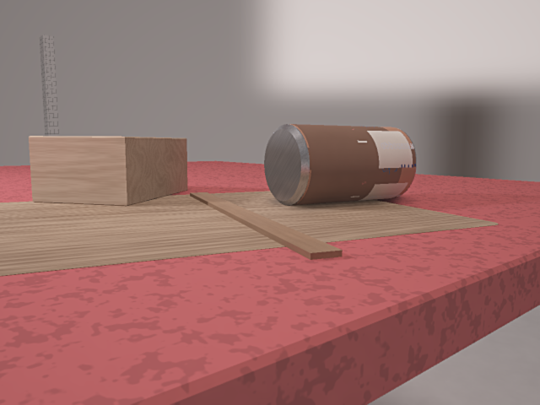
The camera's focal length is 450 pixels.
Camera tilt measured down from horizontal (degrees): 8
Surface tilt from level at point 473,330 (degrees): 90
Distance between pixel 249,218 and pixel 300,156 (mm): 79
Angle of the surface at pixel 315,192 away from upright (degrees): 39
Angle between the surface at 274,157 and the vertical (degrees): 0
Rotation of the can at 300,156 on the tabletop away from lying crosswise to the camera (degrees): 30
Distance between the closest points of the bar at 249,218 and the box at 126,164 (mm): 21
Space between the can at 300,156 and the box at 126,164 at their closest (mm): 98
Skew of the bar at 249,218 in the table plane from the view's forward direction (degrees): 22
